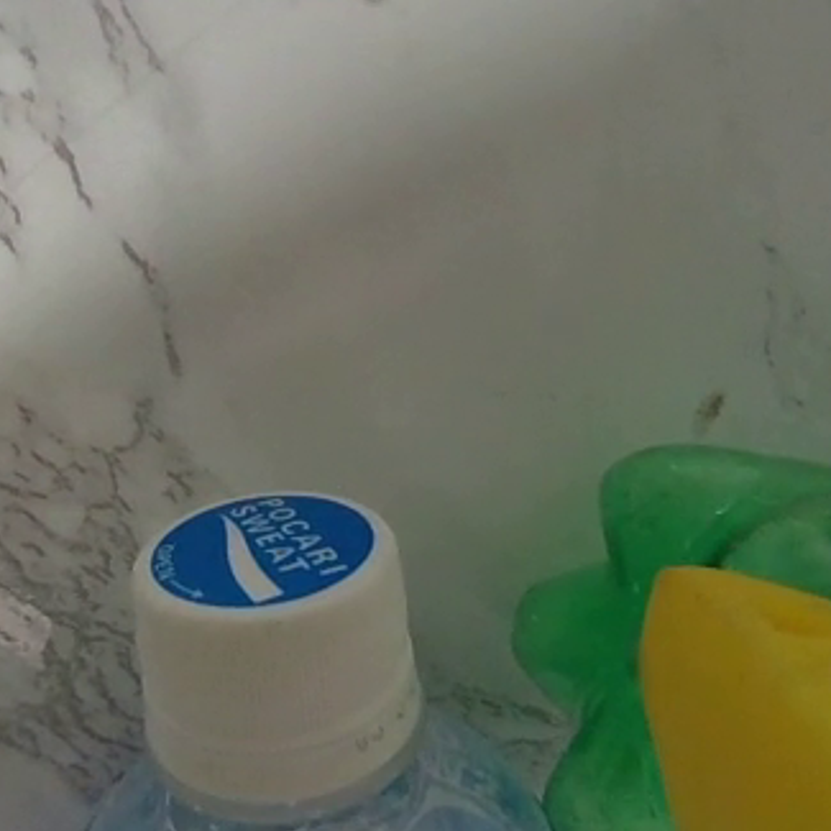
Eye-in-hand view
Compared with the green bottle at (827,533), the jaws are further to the left in the image.
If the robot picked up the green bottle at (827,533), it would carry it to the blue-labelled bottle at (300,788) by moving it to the left in the frame.
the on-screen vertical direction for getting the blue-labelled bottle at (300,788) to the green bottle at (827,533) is up
